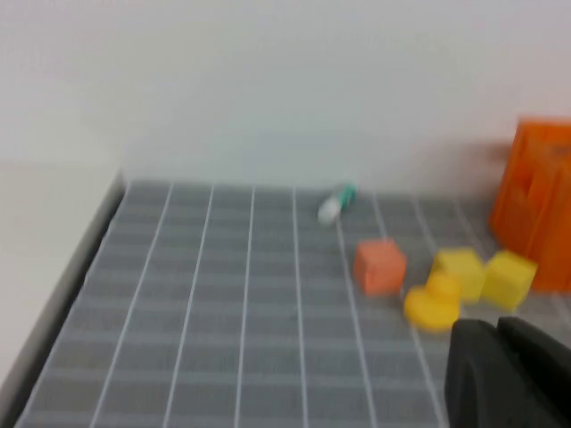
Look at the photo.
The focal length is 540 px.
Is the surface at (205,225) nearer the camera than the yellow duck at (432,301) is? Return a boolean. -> False
